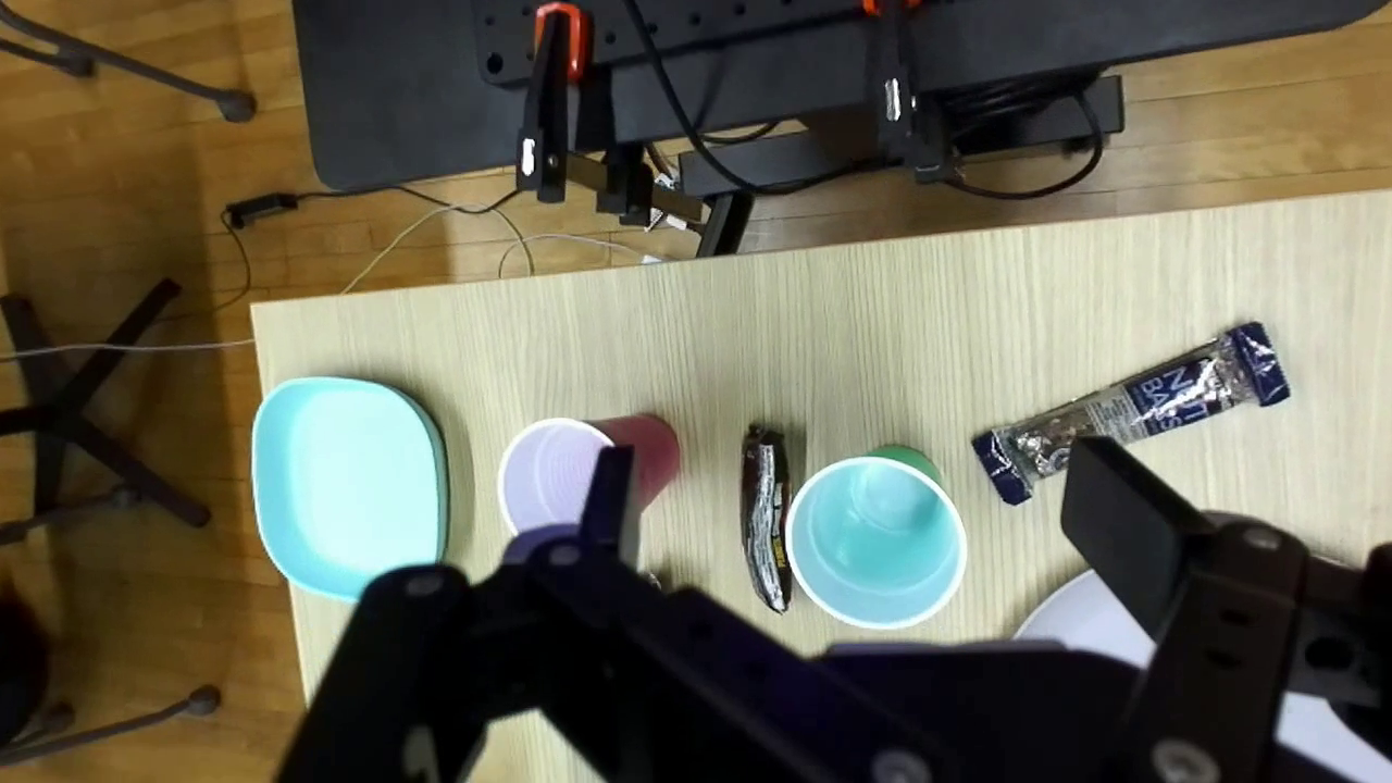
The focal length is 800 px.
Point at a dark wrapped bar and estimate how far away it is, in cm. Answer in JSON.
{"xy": [763, 517], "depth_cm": 53.3}
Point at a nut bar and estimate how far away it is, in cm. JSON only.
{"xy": [1159, 401], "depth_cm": 46.1}
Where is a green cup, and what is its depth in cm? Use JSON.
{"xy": [877, 544], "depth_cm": 51.6}
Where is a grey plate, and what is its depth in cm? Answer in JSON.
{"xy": [1092, 620], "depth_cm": 48.8}
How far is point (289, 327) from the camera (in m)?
0.677
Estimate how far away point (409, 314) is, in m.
0.635
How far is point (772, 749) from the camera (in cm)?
7.4
